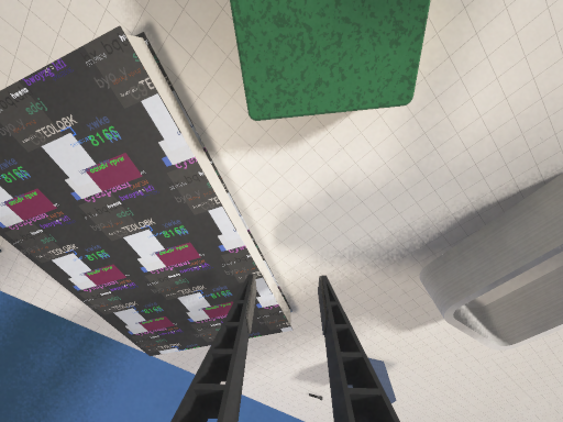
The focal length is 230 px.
Prompt: whats the distance gripper tips -> the point at (373, 297)
In centimetres, please. Number only.
Response: 10.8

Prompt: Is the book located at the right of the gripper, in this picture?
Response: no

Prompt: Left or right of the gripper: the point at (379, 169)?
Response: right

Prompt: How much approach distance remains between the fingertips and the book (centimetres)? Number only.
Response: 2.2

Prompt: Tell me if the tool tip is pointed at the point at (282, 202) with no more than 5 cm of miss.
Response: yes

Prompt: What's the depth to the point at (282, 202) (centimetres)? Number only.
Response: 15.9

